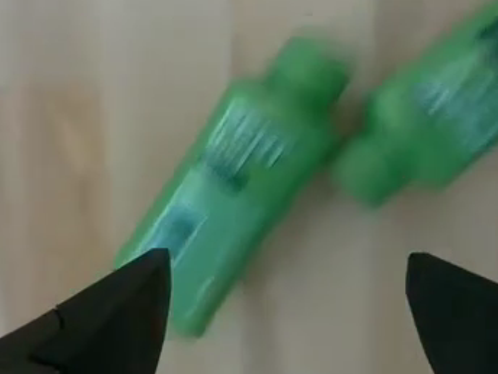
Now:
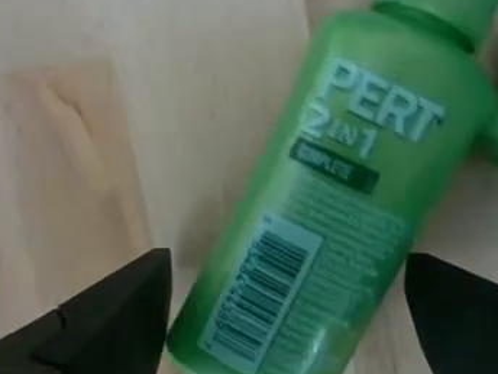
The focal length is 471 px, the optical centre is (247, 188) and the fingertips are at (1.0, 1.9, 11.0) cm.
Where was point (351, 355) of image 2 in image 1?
[226, 293]
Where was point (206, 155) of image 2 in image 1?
[152, 157]
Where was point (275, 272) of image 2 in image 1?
[177, 233]
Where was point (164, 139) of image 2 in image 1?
[126, 141]
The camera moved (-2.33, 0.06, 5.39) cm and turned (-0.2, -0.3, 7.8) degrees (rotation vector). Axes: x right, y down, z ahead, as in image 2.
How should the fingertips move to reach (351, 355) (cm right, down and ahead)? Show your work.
Match in image 1: (226, 293)
Lens distortion: small
With the camera's turn undone = (226, 293) rotated by (0.2, 0.3, -7.8) degrees = (243, 293)
Disparity in x = 243 − 351 = -108 px
Pixels from centre = 243 − 247 = -4 px
Depth = (focal length × move right − pixels from centre × move ahead) ÷ disparity = (471 × (-2.33) − (-4) × 5.39) ÷ (-108) = (-1097.43 − (-21.56)) ÷ (-108) = -1075.87 ÷ (-108) = 10.0 cm
Right of the camera = (x − centre x) × depth ÷ focal length = (351 − 247) × 10.0 ÷ 471 = 2.2 cm
Down from the camera = (y − centre y) × depth ÷ focal length = (355 − 188) × 10.0 ÷ 471 = 3.5 cm
Offset = (right, down, depth) − fingertips = (2.2, 3.5, 10.0) − (1.0, 1.9, 11.0) = (1.2, 1.6, -1.0) cm
Would closing now pinch that exact spot? maybe
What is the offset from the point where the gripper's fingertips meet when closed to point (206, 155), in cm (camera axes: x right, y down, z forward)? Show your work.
Match in image 1: (152, 157)
Lens distortion: small
With the camera's turn undone = (152, 157) rotated by (0.2, 0.3, -7.8) degrees = (151, 168)
Disparity in x = 151 − 206 = -55 px
Pixels from centre = 151 − 247 = -96 px
Depth = (focal length × move right − pixels from centre × move ahead) ÷ disparity = (471 × (-2.33) − (-96) × 5.39) ÷ (-55) = (-1097.43 − (-517.44)) ÷ (-55) = -579.99 ÷ (-55) = 10.5 cm
Right of the camera = (x − centre x) × depth ÷ focal length = (206 − 247) × 10.5 ÷ 471 = -0.9 cm
Down from the camera = (y − centre y) × depth ÷ focal length = (155 − 188) × 10.5 ÷ 471 = -0.7 cm
Offset = (right, down, depth) − fingertips = (-0.9, -0.7, 10.5) − (1.0, 1.9, 11.0) = (-1.9, -2.6, -0.5) cm
Would closing now pinch that exact spot? no
